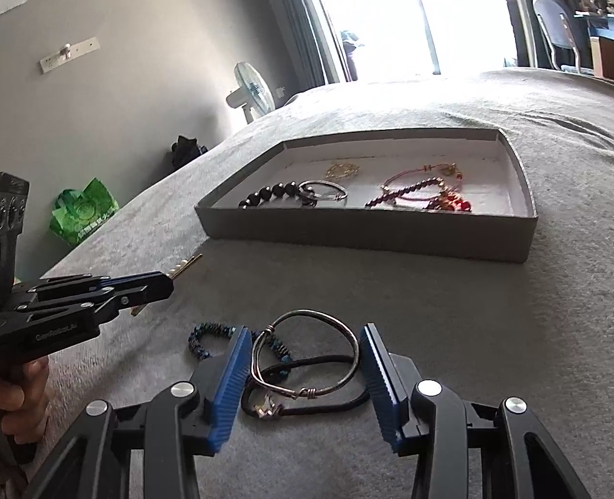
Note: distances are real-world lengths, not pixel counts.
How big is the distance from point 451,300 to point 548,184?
18.6cm

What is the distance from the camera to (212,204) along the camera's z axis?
30.2 centimetres

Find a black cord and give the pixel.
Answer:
(307, 408)

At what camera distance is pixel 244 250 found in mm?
256

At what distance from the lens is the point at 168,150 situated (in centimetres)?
151.3

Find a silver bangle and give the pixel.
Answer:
(307,355)

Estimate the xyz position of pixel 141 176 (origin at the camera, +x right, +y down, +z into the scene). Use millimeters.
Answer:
(-893, -401, 1395)

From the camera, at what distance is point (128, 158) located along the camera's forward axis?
1314 mm

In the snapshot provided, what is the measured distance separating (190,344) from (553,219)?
0.28 meters

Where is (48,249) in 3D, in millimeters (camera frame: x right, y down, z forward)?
(-1203, -16, 990)

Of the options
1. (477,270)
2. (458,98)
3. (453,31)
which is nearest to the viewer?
(477,270)

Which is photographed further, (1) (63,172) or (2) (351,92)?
(1) (63,172)

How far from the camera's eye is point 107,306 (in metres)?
0.15

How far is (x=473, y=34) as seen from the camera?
1.70 meters

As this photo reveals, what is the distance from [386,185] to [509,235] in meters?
0.15

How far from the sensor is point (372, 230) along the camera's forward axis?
19.8 cm

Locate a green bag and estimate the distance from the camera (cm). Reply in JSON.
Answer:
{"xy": [85, 210], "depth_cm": 105.9}

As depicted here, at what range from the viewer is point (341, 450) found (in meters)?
0.10

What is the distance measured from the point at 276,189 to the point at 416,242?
0.18 metres

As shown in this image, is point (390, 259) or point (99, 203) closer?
point (390, 259)
